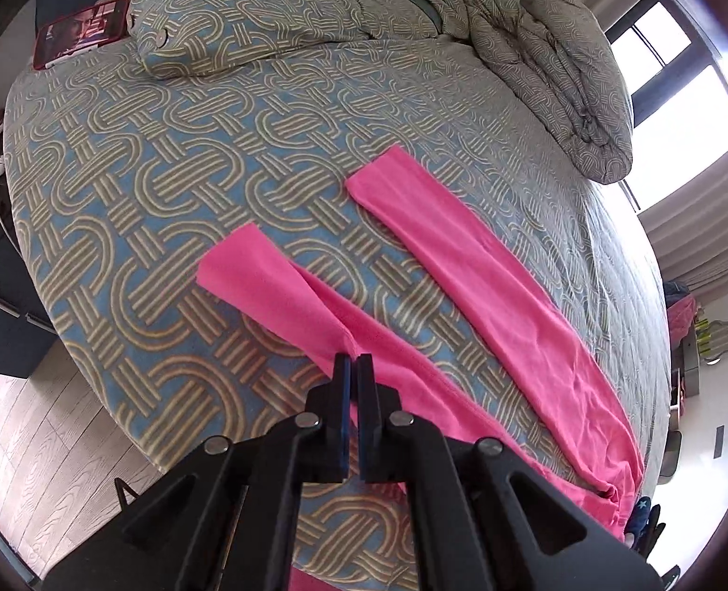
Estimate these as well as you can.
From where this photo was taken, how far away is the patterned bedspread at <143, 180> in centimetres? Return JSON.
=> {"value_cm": 15.5}
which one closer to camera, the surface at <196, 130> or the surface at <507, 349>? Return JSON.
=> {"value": "surface at <196, 130>"}
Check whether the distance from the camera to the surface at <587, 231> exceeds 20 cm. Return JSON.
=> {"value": true}
